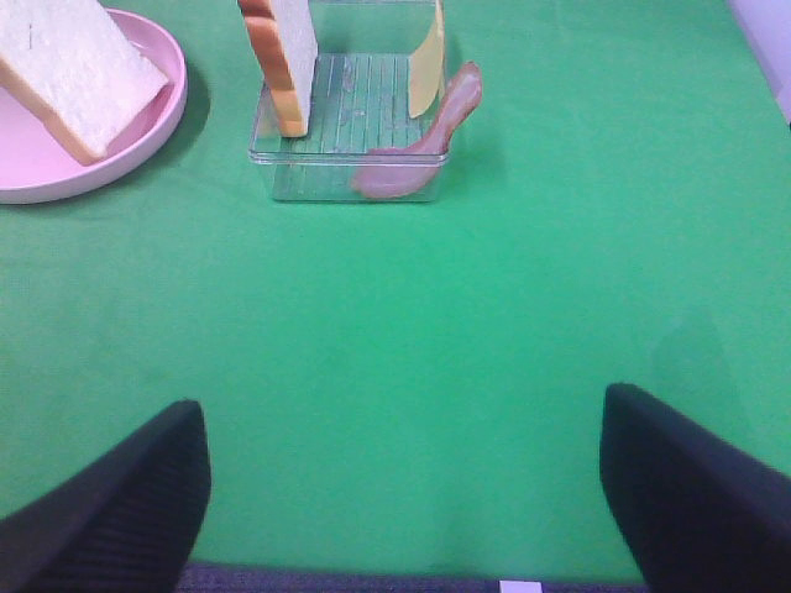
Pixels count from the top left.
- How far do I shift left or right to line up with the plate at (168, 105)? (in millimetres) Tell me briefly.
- 167 mm to the left to line up with the plate at (168, 105).
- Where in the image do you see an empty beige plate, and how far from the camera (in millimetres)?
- I can't spot any empty beige plate.
